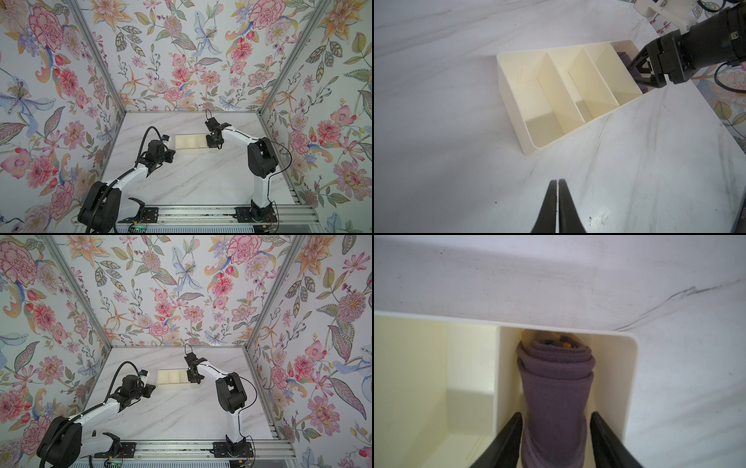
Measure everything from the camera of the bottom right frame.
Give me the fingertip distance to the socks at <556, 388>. 3.3cm
